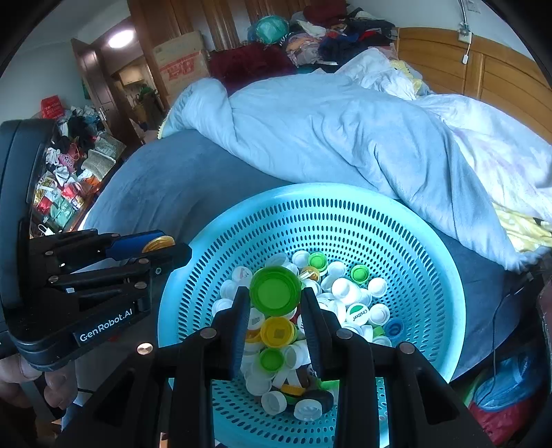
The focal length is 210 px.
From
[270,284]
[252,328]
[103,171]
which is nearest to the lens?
[270,284]

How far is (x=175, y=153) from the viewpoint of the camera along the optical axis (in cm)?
86.3

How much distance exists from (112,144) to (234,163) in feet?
5.689

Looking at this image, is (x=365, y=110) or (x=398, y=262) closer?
(x=398, y=262)

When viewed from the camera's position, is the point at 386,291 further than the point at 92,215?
No

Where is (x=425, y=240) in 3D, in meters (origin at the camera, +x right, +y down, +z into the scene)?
(0.192, 0.002, 0.214)

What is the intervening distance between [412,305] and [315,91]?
97.0 cm

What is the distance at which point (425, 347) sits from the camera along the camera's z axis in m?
0.166

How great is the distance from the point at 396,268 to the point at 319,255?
0.125m

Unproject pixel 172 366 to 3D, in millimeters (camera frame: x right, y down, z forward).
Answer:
(-36, 46, 60)

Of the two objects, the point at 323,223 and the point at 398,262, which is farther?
the point at 323,223

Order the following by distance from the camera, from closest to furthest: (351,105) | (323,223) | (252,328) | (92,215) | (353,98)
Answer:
(252,328) < (323,223) < (351,105) < (353,98) < (92,215)

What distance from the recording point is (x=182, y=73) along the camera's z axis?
1.176 metres

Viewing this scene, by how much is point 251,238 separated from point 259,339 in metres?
0.160

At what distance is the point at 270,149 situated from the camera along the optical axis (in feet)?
1.863

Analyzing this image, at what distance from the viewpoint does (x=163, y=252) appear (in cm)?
13.9

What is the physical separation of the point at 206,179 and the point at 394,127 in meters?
0.555

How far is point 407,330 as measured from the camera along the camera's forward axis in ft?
0.726

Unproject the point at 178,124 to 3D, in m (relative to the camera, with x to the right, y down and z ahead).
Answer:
(-0.589, -0.718, 1.097)

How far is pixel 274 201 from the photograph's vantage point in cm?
32.4

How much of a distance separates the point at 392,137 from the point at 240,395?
1.776ft

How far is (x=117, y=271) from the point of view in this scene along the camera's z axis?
0.096 metres

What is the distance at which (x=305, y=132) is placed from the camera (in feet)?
1.801
